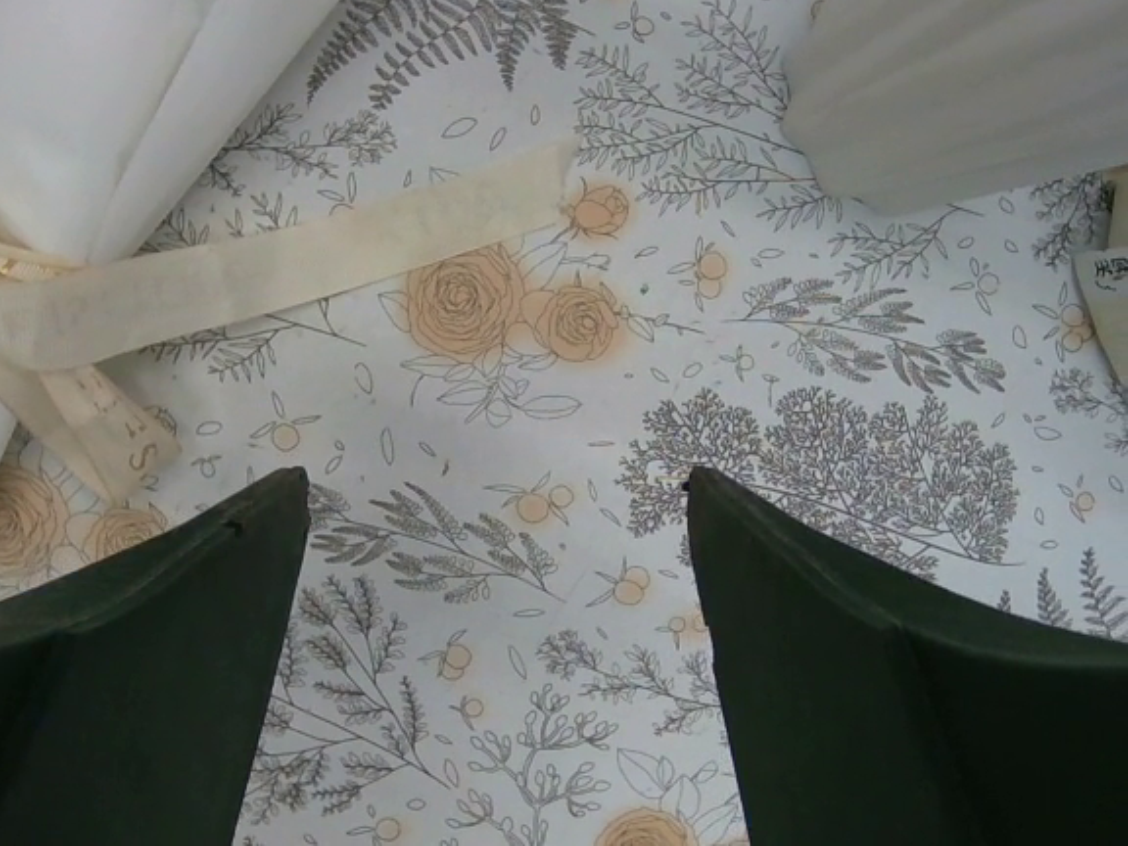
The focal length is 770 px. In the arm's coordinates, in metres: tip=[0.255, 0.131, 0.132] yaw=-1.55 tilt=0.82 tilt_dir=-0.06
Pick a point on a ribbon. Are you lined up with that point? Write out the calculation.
Ribbon: pixel (34, 316)
Going straight down, the gripper lands at: (470, 421)
Offset right in the image ≈ -0.113 m
Offset up in the image ≈ 0.033 m
Image right, in the arm's axes = (cos(yaw), sin(yaw)) = (cos(-1.55), sin(-1.55)) = (0.021, -1.000)
Image up, in the arm's axes = (-sin(yaw), cos(yaw)) = (1.000, 0.021)
Move = offset right × image right + offset up × image up = -0.113 × (0.021, -1.000) + 0.033 × (1.000, 0.021) = (0.031, 0.114) m
New position = tip + move = (0.255, 0.131) + (0.031, 0.114) = (0.286, 0.245) m
Length of the move = √(0.031² + 0.114²) = 0.118 m
Lined up (within 0.02 m)? 0.118 ≥ 0.02, so no
